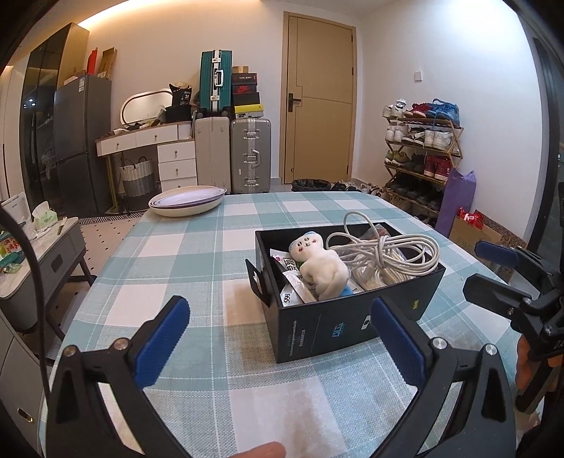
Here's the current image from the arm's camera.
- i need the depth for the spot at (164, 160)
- Approx. 1.60 m
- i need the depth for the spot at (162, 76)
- Approx. 1.52 m
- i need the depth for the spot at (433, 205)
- Approx. 1.24 m
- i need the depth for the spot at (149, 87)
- Approx. 1.54 m
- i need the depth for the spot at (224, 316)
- Approx. 0.21 m
